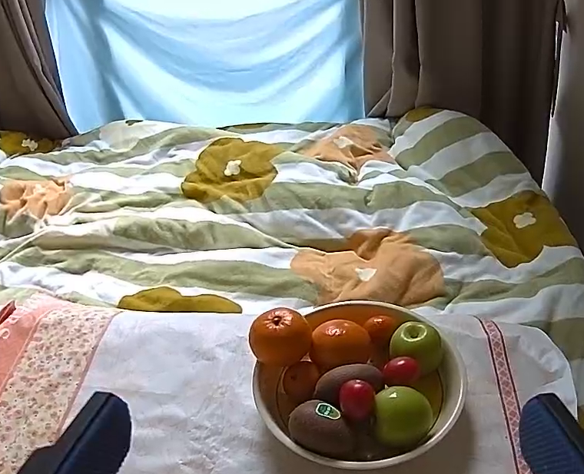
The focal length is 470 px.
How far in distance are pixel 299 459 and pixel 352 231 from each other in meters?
0.612

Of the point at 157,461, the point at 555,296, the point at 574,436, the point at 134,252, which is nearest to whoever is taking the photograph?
the point at 574,436

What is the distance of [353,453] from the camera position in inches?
14.27

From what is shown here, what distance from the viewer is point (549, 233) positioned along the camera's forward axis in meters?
0.844

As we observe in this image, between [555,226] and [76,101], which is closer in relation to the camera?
[555,226]

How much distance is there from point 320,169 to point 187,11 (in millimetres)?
867

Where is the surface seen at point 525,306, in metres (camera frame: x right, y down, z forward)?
(0.387, 0.113, 0.710)

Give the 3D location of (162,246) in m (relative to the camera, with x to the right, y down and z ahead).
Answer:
(-0.280, 0.020, 0.992)

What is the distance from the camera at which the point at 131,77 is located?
1615 millimetres

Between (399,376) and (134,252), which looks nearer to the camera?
(399,376)

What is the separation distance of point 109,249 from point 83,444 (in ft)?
3.225

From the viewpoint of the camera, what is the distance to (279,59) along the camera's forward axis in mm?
1554

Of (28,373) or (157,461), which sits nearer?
(157,461)

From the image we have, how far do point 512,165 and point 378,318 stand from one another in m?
0.782

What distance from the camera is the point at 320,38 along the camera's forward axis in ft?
4.938

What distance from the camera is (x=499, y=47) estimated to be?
4.111ft

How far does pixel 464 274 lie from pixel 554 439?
0.782 m

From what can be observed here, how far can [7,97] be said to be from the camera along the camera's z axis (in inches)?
58.31

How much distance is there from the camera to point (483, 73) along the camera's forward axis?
130.1 centimetres

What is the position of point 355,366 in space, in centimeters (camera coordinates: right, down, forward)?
(5.6, 11.5, 40.5)

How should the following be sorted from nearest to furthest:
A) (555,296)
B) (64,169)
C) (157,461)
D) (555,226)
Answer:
(157,461)
(555,296)
(555,226)
(64,169)

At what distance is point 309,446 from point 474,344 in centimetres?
22.2

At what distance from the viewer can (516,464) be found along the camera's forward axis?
35.1 cm
